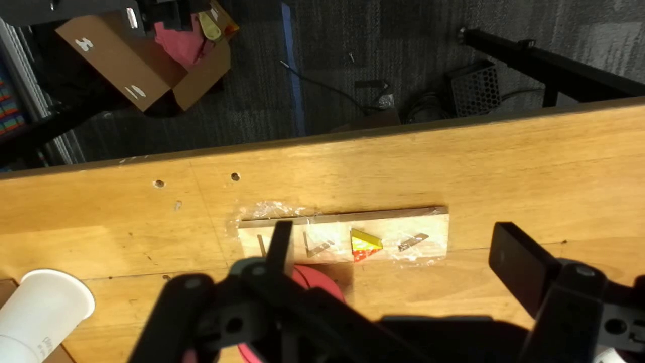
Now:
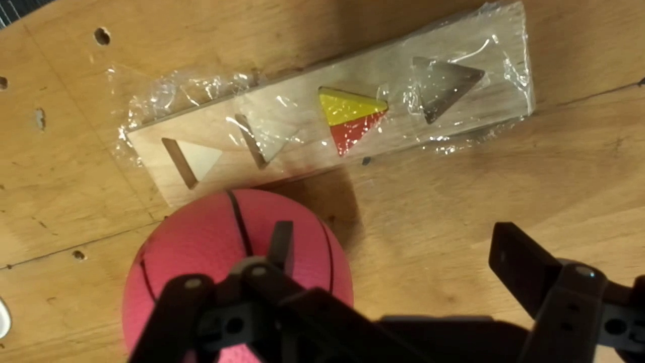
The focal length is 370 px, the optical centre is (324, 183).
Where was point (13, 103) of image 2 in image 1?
[163, 194]
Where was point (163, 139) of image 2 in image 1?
[258, 235]
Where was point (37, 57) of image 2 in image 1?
[190, 177]
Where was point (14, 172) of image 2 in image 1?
[144, 228]
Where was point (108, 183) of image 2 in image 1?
[206, 243]
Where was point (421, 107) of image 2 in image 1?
[397, 244]
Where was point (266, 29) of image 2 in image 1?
[328, 193]
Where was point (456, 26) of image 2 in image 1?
[420, 217]
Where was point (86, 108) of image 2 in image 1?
[210, 205]
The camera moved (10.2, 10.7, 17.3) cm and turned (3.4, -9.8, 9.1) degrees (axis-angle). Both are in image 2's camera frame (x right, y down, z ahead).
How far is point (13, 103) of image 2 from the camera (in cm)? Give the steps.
In image 1: (163, 194)
Lens distortion: small
Corrected for the turn = (163, 194) rotated by (-3.4, 9.8, -9.1) degrees = (238, 234)
Disparity in x = 238 - 13 = 225 px
Pixels from centre = 238 - 324 = -86 px
Depth = (focal length * move right - pixels from centre * move ahead) / disparity = (370 * 10.2 - (-86) * 17.3) / 225 = (3774 - (-1487.8)) / 225 = 5261.8 / 225 = 23.4 cm
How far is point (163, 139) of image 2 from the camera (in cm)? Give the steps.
In image 1: (258, 235)
Lens distortion: small
Corrected for the turn = (258, 235) rotated by (-3.4, 9.8, -9.1) degrees = (332, 261)
Disparity in x = 332 - 163 = 169 px
Pixels from centre = 332 - 324 = 8 px
Depth = (focal length * move right - pixels from centre * move ahead) / disparity = (370 * 10.2 - 8 * 17.3) / 169 = (3774 - 138.4) / 169 = 3635.6 / 169 = 21.5 cm
